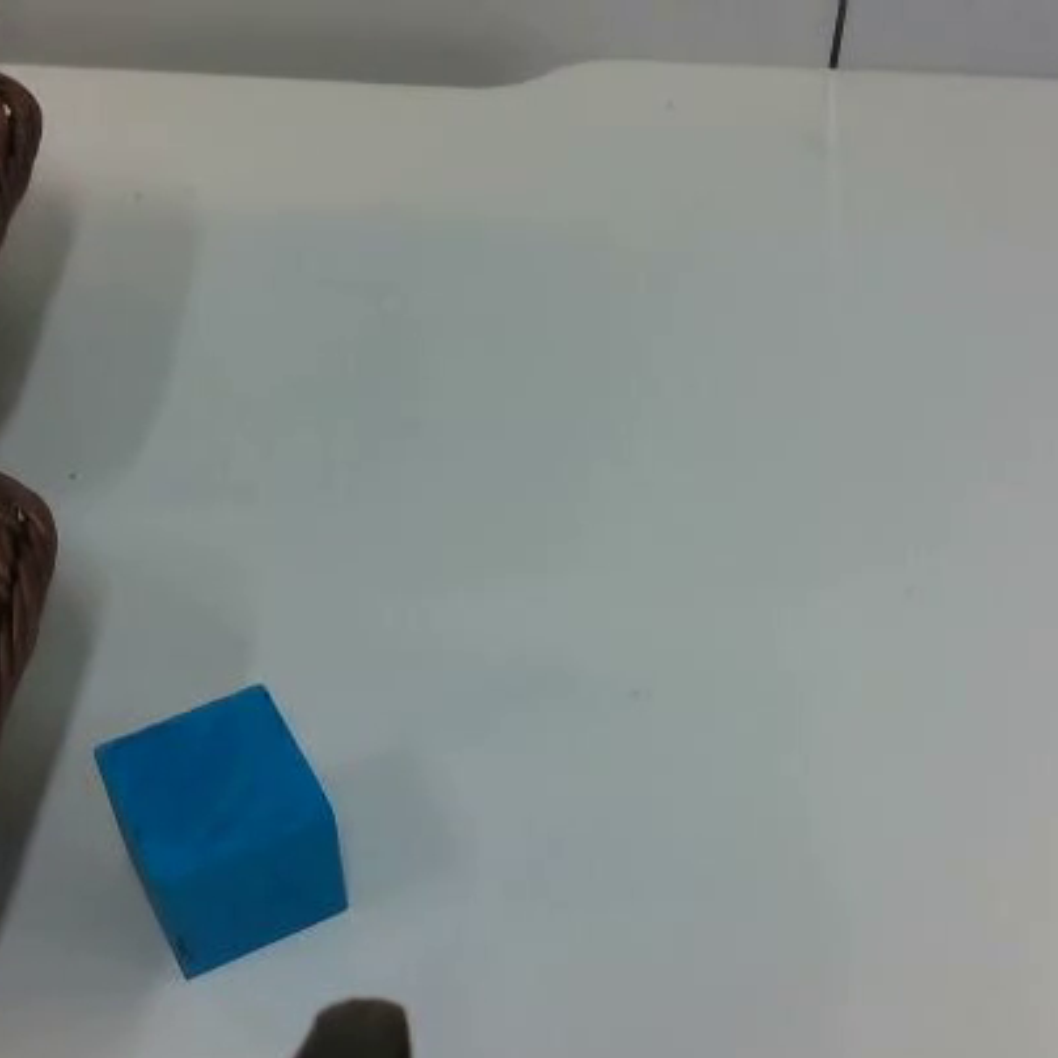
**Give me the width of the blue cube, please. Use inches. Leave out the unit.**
2.0

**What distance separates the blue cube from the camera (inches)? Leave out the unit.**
16.0

